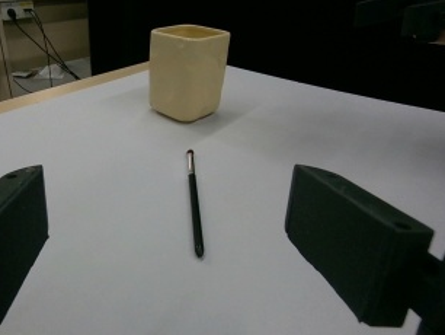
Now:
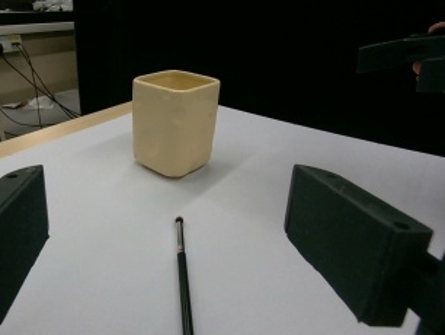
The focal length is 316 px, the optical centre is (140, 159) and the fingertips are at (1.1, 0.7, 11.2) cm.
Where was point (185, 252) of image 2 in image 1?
[195, 174]
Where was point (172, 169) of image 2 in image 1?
[184, 114]
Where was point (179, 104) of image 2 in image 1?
[193, 52]
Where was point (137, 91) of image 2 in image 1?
[154, 41]
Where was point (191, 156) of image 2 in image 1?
[201, 102]
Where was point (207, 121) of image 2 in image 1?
[217, 71]
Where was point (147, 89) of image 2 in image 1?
[164, 39]
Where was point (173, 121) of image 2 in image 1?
[187, 68]
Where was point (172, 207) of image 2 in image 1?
[183, 146]
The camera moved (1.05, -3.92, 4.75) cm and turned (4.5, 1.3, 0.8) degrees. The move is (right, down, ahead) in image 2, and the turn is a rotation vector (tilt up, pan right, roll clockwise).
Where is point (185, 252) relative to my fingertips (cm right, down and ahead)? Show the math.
Match in image 1: (195, 174)
Lens distortion: small
Without the rotation = (195, 174) rotated by (-4.5, -1.3, -0.8) degrees = (188, 198)
Shift in y = 198 − 252 = -54 px
Pixels from centre = 198 − 159 = 39 px
Depth = (focal length × move down − pixels from centre × move ahead) ÷ shift = (316 × (-3.92) − 39 × 4.75) ÷ (-54) = (-1238.72 − 185.25) ÷ (-54) = -1423.97 ÷ (-54) = 26.4 cm
Right of the camera = (x − centre x) × depth ÷ focal length = (185 − 140) × 26.4 ÷ 316 = 3.8 cm
Down from the camera = (y − centre y) × depth ÷ focal length = (252 − 159) × 26.4 ÷ 316 = 7.8 cm
Offset = (right, down, depth) − fingertips = (3.8, 7.8, 26.4) − (1.1, 0.7, 11.2) = (2.7, 7.1, 15.2) cm
Is that point where the fingertips would close? no
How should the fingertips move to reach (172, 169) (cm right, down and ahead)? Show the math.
Match in image 1: (184, 114)
Lens distortion: small
Without the rotation = (184, 114) rotated by (-4.5, -1.3, -0.8) degrees = (176, 139)
Shift in y = 139 − 169 = -30 px
Pixels from centre = 139 − 159 = -20 px
Depth = (focal length × move down − pixels from centre × move ahead) ÷ shift = (316 × (-3.92) − (-20) × 4.75) ÷ (-30) = (-1238.72 − (-95)) ÷ (-30) = -1143.72 ÷ (-30) = 38.1 cm
Right of the camera = (x − centre x) × depth ÷ focal length = (172 − 140) × 38.1 ÷ 316 = 3.9 cm
Down from the camera = (y − centre y) × depth ÷ focal length = (169 − 159) × 38.1 ÷ 316 = 1.2 cm
Offset = (right, down, depth) − fingertips = (3.9, 1.2, 38.1) − (1.1, 0.7, 11.2) = (2.8, 0.5, 26.9) cm
Is that point where the fingertips would close? no
